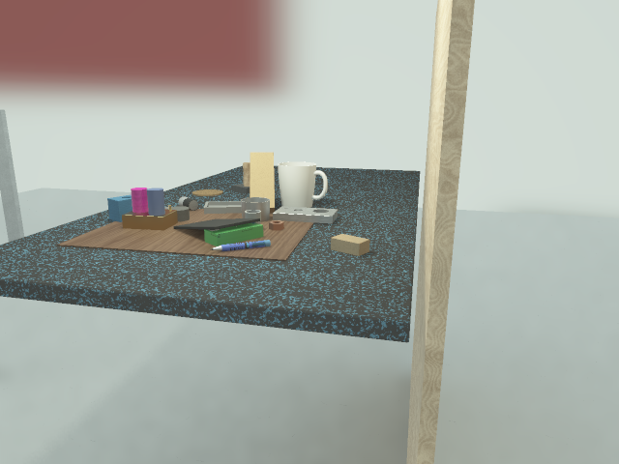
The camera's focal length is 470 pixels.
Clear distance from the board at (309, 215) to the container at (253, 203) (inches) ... 0.3 inches
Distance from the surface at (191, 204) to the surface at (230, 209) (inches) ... 3.7 inches
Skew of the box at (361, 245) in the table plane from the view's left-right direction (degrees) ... 39°
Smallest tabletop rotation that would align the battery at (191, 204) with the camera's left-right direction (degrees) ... 49°
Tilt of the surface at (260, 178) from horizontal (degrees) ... 46°
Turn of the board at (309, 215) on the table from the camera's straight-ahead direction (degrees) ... 78°
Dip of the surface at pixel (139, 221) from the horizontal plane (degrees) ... 90°
